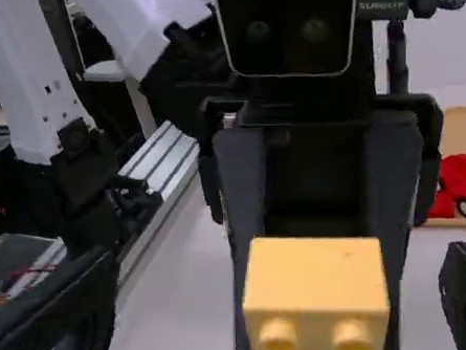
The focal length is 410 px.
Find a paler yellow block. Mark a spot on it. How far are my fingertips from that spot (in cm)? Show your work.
Where the fingertips would meet: at (282, 267), depth: about 9.5 cm
Paler yellow block: at (316, 308), depth: about 8.5 cm
Ahead = object depth - fingertip depth = 8.5 - 9.5 = -1.0 cm
Right of the fingertips: about 0.7 cm
Down from the fingertips: about 0.5 cm
Total distance = sqrt(ahead^2 + right^2 + down^2) = sqrt((-1.0)^2 + 0.7^2 + 0.5^2) = 1.3 cm
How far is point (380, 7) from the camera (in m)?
0.131
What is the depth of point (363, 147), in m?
0.150
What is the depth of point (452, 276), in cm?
8.9
